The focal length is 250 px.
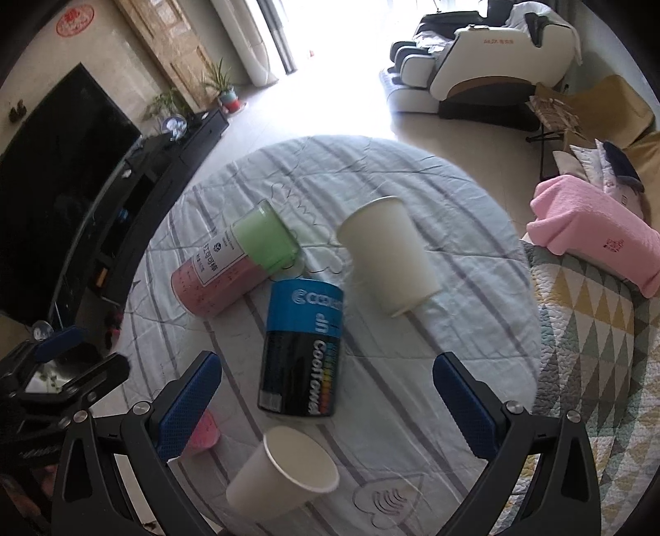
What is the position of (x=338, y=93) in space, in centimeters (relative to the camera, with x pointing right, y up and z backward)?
(10.5, 144.1, -154.4)

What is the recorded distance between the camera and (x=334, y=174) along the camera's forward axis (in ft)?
0.988

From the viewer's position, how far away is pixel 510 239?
0.225m

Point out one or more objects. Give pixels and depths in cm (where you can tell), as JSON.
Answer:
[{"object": "patterned sofa", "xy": [594, 351]}, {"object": "round table", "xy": [466, 330], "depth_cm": 20.5}, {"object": "pink towel", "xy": [598, 230]}, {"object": "white paper cup", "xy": [390, 255], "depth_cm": 19.2}, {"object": "pink-and-green canister", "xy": [239, 263], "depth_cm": 22.1}, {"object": "blue-and-black can", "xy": [303, 351], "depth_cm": 17.8}]

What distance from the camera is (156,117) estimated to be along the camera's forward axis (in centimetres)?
130.8

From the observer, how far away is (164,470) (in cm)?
4.1

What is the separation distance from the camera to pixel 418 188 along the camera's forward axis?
267mm

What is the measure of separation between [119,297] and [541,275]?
6.354 feet

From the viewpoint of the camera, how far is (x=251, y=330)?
9.98 inches

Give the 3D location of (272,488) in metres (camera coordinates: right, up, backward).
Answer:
(-0.039, -0.150, -0.138)

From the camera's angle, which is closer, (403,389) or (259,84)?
(403,389)

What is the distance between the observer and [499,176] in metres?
1.022

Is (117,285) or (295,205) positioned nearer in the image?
(295,205)

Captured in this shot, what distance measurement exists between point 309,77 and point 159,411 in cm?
257.8

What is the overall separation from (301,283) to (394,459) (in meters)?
0.174

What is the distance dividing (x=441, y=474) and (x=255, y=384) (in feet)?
0.654

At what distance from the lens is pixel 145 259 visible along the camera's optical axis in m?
0.335

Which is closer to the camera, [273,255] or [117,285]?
[273,255]
